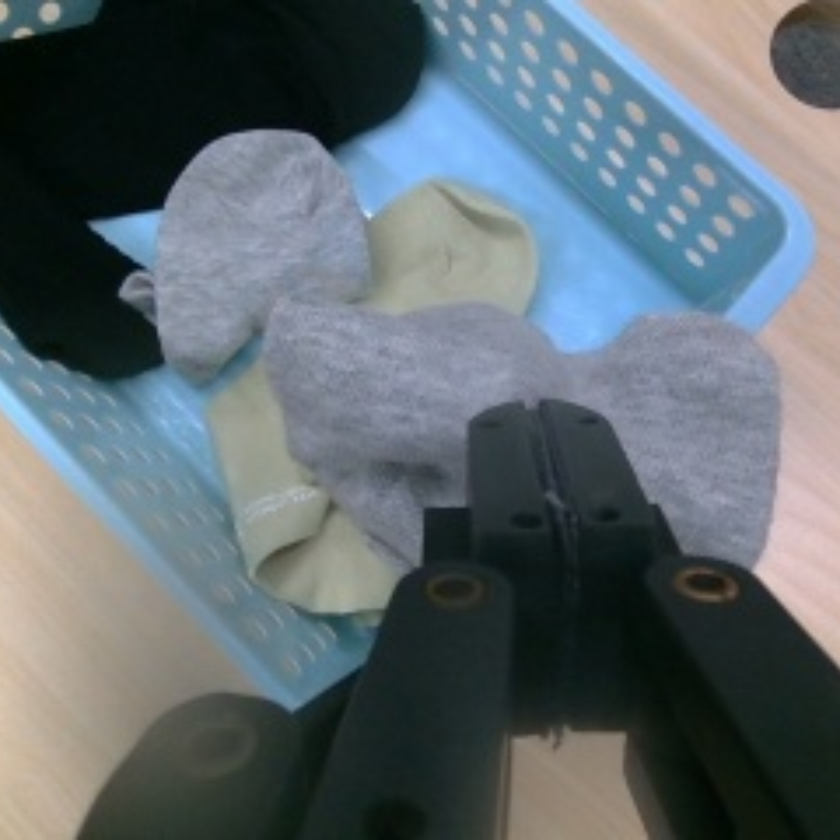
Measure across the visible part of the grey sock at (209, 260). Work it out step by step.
Real span ≈ 9.2 cm
Edges: (132, 303), (347, 185)
Span in the image = √((347 − 132)² + (303 − 185)²) = 245 px
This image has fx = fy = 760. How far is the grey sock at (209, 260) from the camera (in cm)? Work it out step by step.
Distance from the camera = focal length × real span ÷ span in the image = 760 × 9.2 ÷ 245 = 28.5 cm
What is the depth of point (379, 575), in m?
0.28
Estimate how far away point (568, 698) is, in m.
0.08
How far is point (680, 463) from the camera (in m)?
0.15
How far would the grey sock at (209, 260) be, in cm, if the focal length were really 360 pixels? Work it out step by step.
Distance from the camera = focal length × real span ÷ span in the image = 360 × 9.2 ÷ 245 = 13.5 cm
